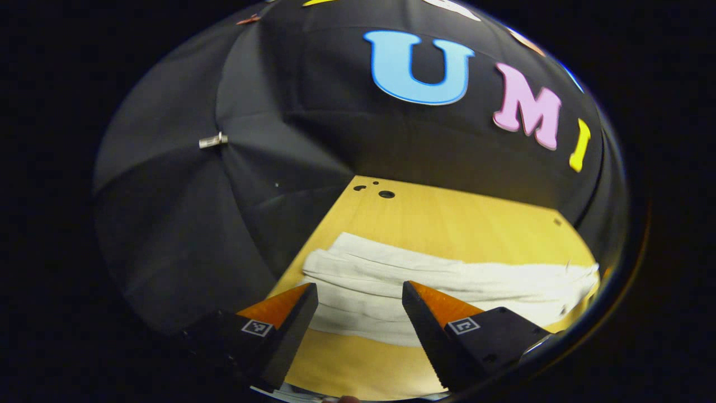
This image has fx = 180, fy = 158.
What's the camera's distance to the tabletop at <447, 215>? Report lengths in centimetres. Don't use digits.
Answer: forty-eight centimetres
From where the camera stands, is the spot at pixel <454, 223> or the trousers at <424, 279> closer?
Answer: the trousers at <424, 279>
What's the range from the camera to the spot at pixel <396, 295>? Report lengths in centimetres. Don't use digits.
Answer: twenty-three centimetres
